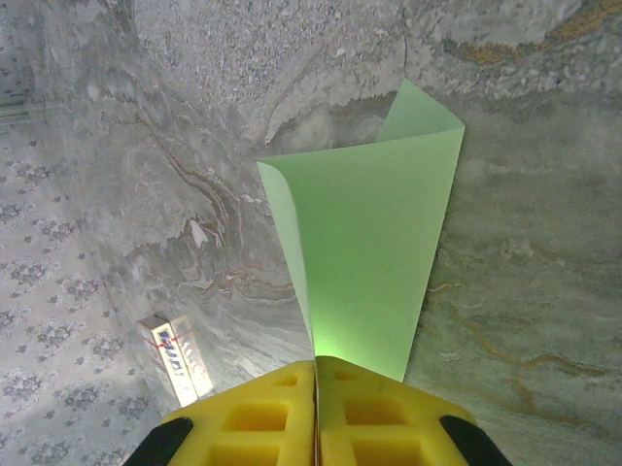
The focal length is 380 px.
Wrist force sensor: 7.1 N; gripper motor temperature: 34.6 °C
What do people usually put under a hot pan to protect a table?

A trivet or heatproof mat

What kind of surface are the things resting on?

A grey, marbled stone-look surface

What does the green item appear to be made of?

Paper or thin card

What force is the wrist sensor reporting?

The wrist sensor is reporting a force of 7.1 N.

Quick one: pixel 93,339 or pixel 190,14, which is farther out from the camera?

pixel 93,339

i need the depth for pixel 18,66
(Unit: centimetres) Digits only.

58.8

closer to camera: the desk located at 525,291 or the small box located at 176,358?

desk

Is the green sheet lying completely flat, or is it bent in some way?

It is not flat; it is folded or curled over at its edges.

